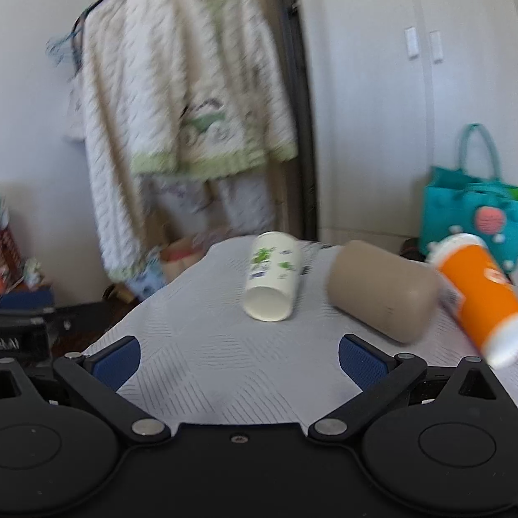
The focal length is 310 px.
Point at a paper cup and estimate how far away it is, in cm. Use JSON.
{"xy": [274, 264], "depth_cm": 31.3}
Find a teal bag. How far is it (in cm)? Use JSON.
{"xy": [493, 210], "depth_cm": 51.1}
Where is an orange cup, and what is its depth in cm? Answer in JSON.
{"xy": [479, 296], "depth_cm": 22.7}
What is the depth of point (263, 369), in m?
0.26
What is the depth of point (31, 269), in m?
0.91
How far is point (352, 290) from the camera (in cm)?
28.3
